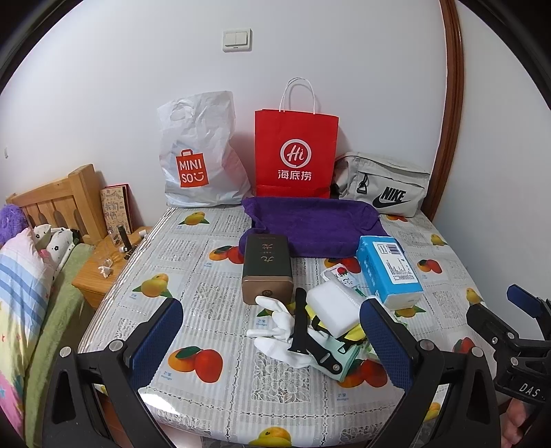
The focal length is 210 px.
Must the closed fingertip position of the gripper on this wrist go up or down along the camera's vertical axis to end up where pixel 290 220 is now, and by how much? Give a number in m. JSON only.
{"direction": "up", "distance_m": 0.084}

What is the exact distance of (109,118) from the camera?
540mm

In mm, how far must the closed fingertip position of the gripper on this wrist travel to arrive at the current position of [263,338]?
187

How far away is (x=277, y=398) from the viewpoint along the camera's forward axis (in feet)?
0.729

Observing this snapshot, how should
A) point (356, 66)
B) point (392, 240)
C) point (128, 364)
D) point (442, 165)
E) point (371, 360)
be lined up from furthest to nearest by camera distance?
point (442, 165), point (356, 66), point (392, 240), point (371, 360), point (128, 364)

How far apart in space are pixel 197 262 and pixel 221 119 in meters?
0.344

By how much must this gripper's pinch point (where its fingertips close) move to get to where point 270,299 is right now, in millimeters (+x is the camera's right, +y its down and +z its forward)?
(-3, 59, 190)

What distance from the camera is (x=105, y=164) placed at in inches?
25.67

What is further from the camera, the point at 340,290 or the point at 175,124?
the point at 175,124

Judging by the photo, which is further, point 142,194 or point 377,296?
point 142,194

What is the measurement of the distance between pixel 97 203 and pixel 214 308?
0.803m

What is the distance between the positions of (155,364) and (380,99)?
2.679ft

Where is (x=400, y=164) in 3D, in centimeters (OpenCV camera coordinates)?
(42.4, -24.6, 57.5)

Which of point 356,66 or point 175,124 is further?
point 356,66

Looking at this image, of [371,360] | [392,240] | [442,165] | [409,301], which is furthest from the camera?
[442,165]

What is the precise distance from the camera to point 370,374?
0.805 ft

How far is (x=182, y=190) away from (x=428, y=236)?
2.492 ft

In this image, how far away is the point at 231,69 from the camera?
1.620 ft

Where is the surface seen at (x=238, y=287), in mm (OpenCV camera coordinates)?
(-62, 89, 379)

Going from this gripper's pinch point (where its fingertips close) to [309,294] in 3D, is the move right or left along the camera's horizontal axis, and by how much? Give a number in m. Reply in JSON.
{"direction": "right", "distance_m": 0.055}

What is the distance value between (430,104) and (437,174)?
290 millimetres

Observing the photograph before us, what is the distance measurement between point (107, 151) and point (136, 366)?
3.077ft

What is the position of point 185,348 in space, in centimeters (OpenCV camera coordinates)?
(-13.2, 16.5, 27.3)

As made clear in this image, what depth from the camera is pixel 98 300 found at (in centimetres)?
53.6

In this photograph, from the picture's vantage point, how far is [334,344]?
0.284 metres

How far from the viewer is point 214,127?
1.486 feet

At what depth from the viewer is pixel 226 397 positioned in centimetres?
22.1
